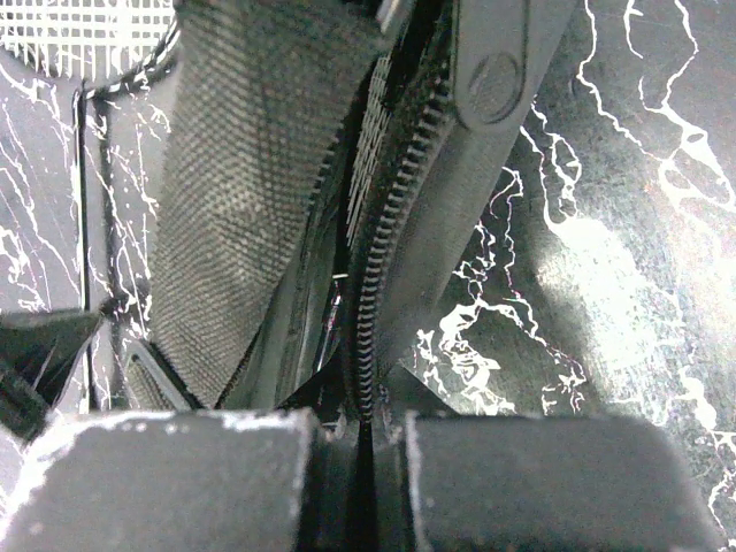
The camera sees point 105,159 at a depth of 30.9 centimeters.
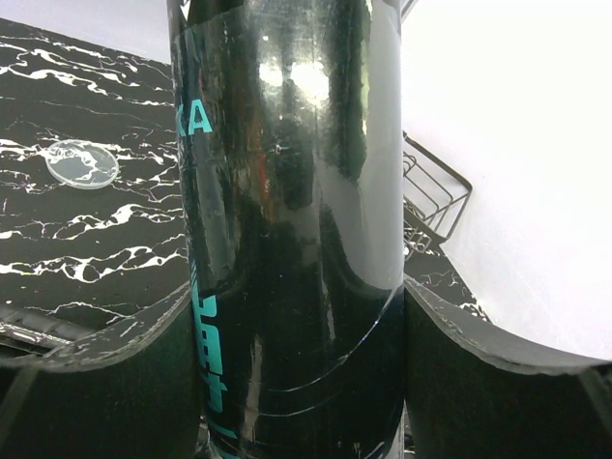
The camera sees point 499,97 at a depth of 60.3 centimeters.
